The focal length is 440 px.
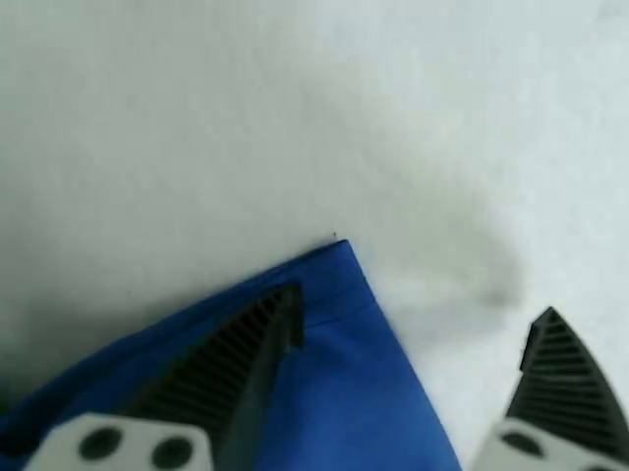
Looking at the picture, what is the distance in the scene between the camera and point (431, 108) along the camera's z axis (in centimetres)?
11.6

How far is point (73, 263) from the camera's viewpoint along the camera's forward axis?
12.3 cm

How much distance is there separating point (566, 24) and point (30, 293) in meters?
0.160

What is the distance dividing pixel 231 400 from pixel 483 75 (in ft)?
0.321

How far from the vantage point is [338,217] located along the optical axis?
0.121 meters

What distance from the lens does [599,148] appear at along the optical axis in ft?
0.389

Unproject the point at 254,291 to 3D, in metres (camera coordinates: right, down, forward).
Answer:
(-0.020, 0.016, 0.125)

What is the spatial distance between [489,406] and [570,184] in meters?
0.068

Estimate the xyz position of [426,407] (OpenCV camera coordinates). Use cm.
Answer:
(3.1, 5.2, 13.4)

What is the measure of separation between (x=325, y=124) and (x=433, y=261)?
0.048 metres

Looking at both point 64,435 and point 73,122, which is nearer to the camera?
point 64,435

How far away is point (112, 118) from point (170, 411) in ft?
0.247

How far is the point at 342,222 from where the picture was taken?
12.2 cm

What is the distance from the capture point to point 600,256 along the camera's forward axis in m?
0.125

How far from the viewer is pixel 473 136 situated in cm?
11.7

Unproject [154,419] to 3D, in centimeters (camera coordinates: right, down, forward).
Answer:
(-3.1, 3.4, 8.1)

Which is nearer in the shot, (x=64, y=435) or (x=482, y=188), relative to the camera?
(x=64, y=435)

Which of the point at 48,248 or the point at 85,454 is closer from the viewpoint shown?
the point at 85,454

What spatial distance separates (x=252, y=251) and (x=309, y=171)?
27 mm

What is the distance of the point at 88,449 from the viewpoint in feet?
0.238

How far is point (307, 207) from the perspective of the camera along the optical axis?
121 millimetres
